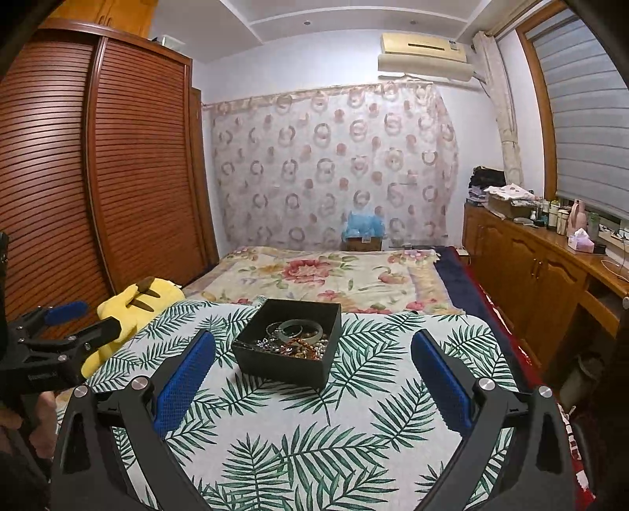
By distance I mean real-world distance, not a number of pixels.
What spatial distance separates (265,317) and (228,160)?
7.217 ft

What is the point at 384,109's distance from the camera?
5.705 ft

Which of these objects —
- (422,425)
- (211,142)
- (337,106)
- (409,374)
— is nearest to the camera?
(422,425)

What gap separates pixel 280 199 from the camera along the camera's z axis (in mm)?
2206

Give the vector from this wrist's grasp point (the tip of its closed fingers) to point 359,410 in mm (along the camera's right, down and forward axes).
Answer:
(54, 138, 120)

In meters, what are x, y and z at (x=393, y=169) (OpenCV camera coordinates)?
(0.707, -0.841, 1.935)

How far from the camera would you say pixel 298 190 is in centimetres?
215.1

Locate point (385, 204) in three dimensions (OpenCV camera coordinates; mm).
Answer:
(645, -545, 2069)

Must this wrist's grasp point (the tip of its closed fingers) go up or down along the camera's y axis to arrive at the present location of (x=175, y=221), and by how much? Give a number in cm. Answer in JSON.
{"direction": "up", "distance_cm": 27.3}

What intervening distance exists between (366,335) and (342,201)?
1.895 metres

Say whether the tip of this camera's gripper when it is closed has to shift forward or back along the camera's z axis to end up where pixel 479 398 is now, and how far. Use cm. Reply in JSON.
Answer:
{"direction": "back", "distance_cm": 7.2}

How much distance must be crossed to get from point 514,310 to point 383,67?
2187 millimetres

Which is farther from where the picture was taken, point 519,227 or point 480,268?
point 480,268

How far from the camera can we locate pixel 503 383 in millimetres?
227

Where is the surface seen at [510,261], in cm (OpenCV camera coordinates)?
(129.9, -2.4, 120.6)

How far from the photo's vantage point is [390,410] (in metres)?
0.242

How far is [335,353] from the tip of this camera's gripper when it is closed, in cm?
24.1

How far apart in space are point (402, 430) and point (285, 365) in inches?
6.43

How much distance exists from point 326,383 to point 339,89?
2256 millimetres

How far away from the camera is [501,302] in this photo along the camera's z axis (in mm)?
1306

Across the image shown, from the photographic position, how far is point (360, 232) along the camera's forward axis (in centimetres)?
208.7

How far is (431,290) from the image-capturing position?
101.7 cm

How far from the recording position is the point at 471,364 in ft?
0.907

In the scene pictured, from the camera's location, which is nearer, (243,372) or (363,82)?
(243,372)

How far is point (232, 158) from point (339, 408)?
236.4 centimetres

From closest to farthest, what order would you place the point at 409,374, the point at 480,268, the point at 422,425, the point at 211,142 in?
the point at 422,425 → the point at 409,374 → the point at 480,268 → the point at 211,142

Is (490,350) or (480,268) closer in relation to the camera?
(490,350)
